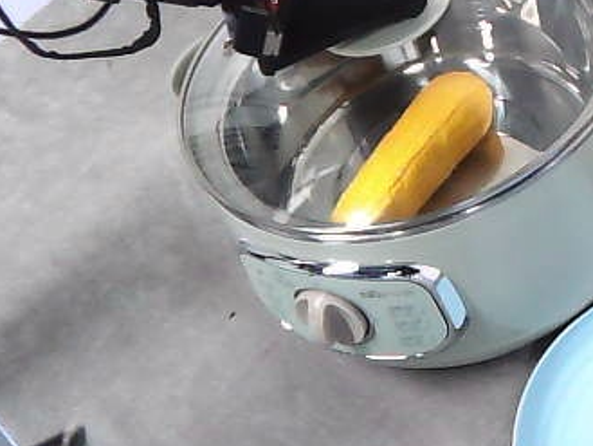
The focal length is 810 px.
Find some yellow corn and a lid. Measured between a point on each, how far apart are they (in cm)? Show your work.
Yellow corn: at (413, 148), depth ~ 43.9 cm
Lid: at (530, 24), depth ~ 46.8 cm
Gap in the image plane ~ 10.2 cm
Depth gap = 46.8 - 43.9 = 2.9 cm
Straight-line distance = sqrt(gap in the image plane**2 + depth gap**2) = sqrt(10.2**2 + 2.9**2) = 10.6 cm
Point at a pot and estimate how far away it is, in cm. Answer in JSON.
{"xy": [547, 241], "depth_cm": 38.0}
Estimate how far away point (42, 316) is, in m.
0.592
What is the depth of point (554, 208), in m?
0.368
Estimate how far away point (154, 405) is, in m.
0.516
